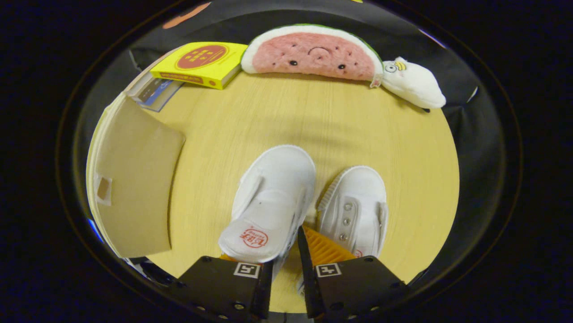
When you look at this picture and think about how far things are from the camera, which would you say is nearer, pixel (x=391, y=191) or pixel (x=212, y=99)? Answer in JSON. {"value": "pixel (x=391, y=191)"}
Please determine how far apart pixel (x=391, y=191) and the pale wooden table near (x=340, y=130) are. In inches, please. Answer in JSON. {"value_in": 5.5}
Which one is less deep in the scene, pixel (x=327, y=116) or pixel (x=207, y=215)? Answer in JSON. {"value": "pixel (x=207, y=215)"}
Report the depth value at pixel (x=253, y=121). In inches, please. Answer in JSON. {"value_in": 8.8}
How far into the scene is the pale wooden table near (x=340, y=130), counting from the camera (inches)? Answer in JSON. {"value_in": 8.6}
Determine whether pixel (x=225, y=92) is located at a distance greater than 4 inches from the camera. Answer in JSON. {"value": true}
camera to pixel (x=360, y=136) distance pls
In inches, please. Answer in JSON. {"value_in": 8.5}
